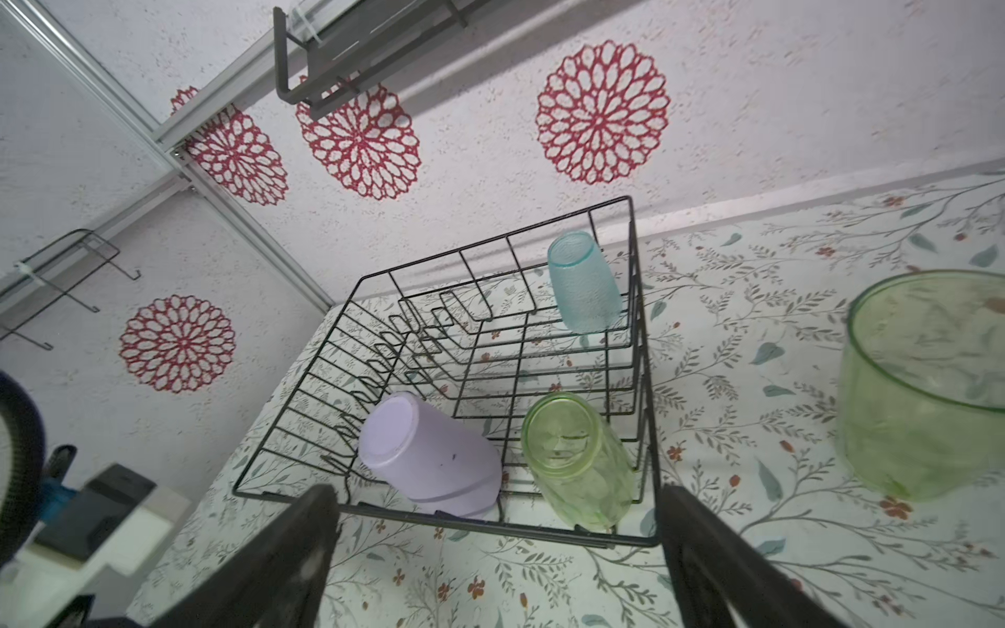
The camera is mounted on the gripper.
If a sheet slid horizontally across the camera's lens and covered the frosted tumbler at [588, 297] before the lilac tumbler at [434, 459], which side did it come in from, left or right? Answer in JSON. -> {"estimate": "right"}
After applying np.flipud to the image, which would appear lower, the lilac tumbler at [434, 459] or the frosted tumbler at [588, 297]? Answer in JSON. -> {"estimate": "the frosted tumbler"}
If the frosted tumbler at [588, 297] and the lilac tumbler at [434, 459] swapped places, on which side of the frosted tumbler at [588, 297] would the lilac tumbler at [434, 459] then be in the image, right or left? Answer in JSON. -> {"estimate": "right"}
